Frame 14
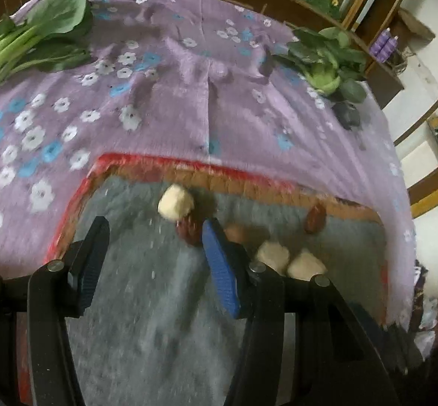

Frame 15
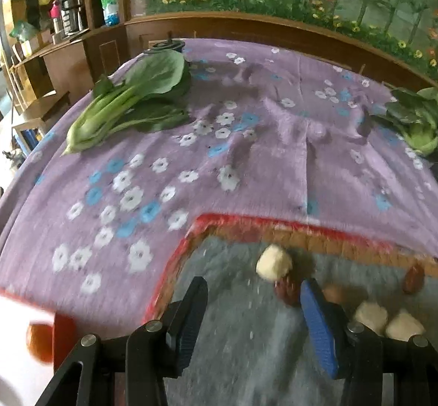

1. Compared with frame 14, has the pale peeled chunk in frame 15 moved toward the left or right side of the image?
right
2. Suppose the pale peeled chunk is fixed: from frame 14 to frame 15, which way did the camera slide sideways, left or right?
left
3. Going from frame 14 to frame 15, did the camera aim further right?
no
